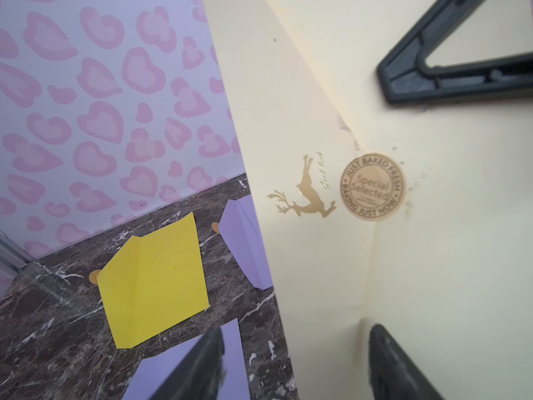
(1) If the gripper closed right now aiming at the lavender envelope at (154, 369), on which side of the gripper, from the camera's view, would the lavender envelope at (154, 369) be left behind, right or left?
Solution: left
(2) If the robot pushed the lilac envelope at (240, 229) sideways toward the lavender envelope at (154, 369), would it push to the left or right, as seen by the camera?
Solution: left
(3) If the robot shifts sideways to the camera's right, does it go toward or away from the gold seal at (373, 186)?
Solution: toward
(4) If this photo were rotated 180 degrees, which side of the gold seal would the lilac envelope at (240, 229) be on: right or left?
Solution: right
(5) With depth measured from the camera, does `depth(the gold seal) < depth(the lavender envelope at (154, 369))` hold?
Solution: yes
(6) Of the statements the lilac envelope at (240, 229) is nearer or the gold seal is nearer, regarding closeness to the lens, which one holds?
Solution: the gold seal is nearer
